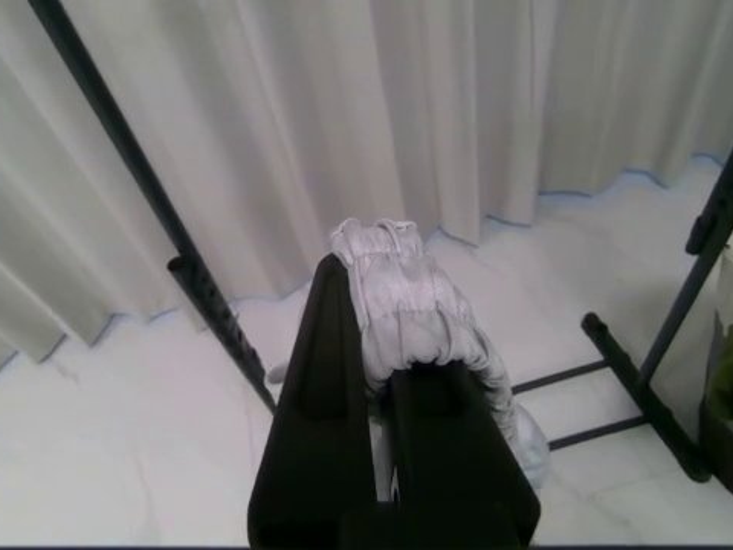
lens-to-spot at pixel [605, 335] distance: 121 cm
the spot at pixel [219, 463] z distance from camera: 116 cm
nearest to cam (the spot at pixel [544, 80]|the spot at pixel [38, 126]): the spot at pixel [38, 126]
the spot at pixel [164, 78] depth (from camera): 97 cm
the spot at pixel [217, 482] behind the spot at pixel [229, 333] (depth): 46 cm
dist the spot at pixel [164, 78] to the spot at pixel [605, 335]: 113 cm
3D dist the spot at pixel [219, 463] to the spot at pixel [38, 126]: 85 cm
